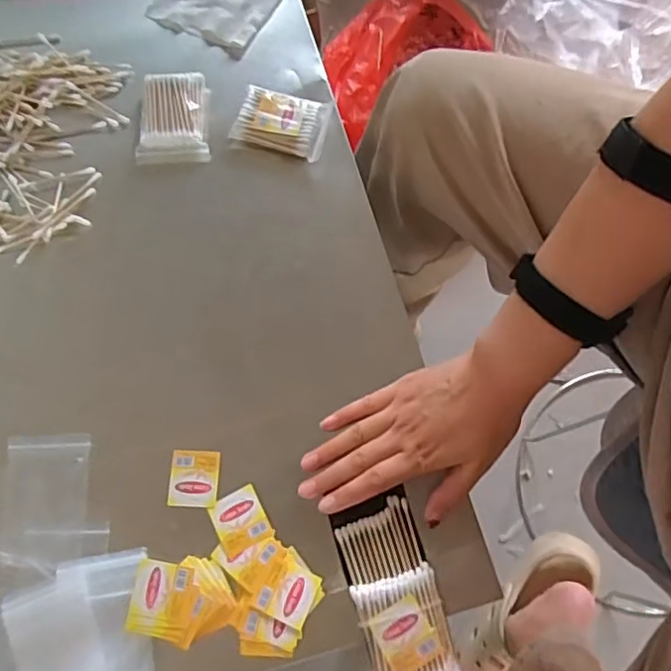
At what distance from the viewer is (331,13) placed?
1.156m

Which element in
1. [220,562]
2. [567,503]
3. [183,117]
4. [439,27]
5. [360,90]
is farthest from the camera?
[439,27]

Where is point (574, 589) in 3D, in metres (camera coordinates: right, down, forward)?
(0.286, 0.304, 0.703)

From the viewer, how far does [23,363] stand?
489 mm

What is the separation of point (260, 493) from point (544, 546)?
47.7 centimetres

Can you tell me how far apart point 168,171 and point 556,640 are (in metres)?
0.641

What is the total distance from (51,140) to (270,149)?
208 millimetres

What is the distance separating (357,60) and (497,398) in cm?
75.5

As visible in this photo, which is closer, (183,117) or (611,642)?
(183,117)

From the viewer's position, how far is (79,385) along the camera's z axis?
0.478m

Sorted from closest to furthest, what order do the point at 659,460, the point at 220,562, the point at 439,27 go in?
the point at 659,460 → the point at 220,562 → the point at 439,27

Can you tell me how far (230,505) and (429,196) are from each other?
0.320 metres

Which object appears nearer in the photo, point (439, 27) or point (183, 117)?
point (183, 117)

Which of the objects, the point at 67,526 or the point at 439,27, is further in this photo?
the point at 439,27

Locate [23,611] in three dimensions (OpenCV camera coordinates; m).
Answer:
(-0.231, 0.205, 0.434)

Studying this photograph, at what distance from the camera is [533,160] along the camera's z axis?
442 millimetres

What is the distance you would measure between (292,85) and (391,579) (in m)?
0.456

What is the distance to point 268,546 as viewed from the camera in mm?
451

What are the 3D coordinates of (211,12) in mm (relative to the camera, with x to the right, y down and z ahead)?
(-123, -322, 583)

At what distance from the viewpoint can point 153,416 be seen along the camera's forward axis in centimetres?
47.8

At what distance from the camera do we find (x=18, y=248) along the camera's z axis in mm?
522

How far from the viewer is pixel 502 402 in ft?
1.356

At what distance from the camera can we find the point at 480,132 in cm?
45.4
